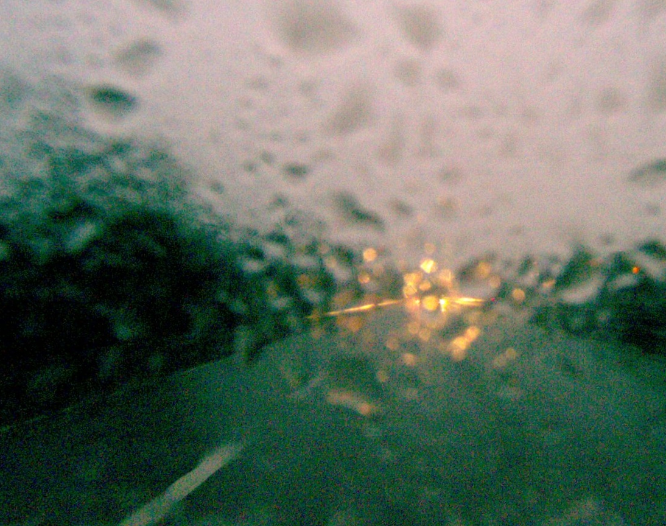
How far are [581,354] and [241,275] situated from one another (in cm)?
2328

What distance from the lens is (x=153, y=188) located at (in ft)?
74.4

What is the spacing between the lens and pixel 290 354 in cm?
1782

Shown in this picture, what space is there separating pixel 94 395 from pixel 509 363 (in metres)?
8.94

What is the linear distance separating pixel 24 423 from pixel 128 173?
14.7 meters

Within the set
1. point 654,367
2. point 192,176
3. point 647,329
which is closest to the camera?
point 654,367

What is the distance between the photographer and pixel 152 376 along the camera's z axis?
1418cm

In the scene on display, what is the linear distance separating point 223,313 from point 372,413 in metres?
20.2

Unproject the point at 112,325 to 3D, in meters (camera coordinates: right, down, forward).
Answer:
(-7.05, 2.14, 19.54)

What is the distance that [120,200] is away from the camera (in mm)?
23350

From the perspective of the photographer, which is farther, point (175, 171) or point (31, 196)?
point (31, 196)

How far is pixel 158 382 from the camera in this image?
12989mm

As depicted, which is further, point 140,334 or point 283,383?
point 140,334

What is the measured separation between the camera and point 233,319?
28862 mm

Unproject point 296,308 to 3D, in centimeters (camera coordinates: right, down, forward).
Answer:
(-234, 348, 4205)

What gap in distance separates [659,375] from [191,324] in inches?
740

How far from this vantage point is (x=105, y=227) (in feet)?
67.3

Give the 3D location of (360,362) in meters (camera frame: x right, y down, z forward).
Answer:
(0.80, 2.63, 14.43)

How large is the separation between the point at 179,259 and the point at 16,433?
715 inches

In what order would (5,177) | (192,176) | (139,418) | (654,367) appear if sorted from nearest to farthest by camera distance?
1. (139,418)
2. (654,367)
3. (192,176)
4. (5,177)

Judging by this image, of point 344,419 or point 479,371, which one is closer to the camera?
point 344,419

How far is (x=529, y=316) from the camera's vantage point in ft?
98.7

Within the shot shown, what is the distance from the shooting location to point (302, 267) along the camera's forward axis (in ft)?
168
